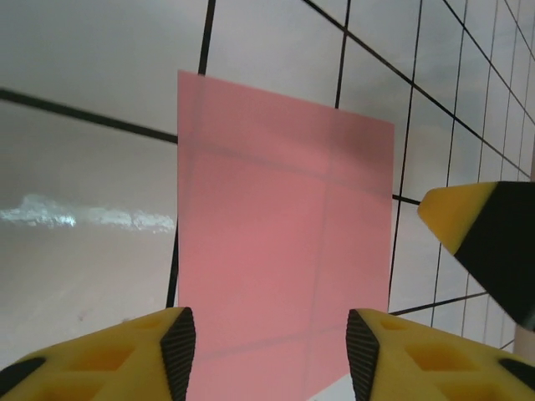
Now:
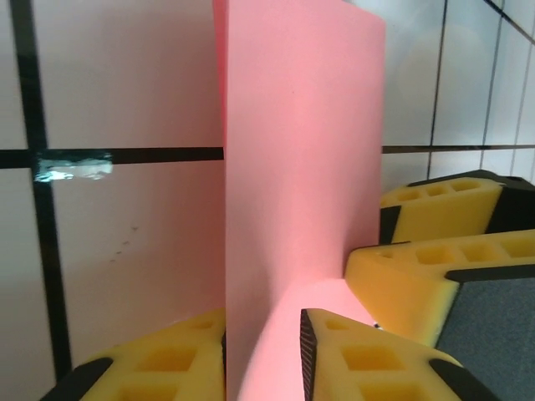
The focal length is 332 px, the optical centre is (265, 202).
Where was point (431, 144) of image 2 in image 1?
[400, 195]
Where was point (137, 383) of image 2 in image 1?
on the gripper
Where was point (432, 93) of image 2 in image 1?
[401, 160]
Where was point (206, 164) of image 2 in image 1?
[260, 167]
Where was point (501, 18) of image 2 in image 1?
[453, 121]
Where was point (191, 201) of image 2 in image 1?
[250, 186]
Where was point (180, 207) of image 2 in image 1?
[245, 187]
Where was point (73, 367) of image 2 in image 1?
on the gripper
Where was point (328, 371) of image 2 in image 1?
on the gripper
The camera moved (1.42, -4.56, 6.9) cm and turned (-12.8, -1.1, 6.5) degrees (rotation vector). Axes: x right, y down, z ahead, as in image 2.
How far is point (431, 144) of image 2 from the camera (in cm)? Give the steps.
Match in image 1: (400, 195)
Lens distortion: small
Corrected for the turn = (400, 195) rotated by (12.8, 1.1, -6.5) degrees = (406, 102)
Disparity in y = 102 − 144 = -42 px
Pixels from centre = 102 − 202 = -100 px
Depth = (focal length × move down − pixels from centre × move ahead) / disparity = (332 × (-4.56) − (-100) × 6.9) / (-42) = (-1513.92 − (-690)) / (-42) = -823.92 / (-42) = 19.6 cm
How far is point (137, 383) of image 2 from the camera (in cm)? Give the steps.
Match in image 1: it moves with the camera, so can't triangulate
Depth by eye ≈ 5.9 cm
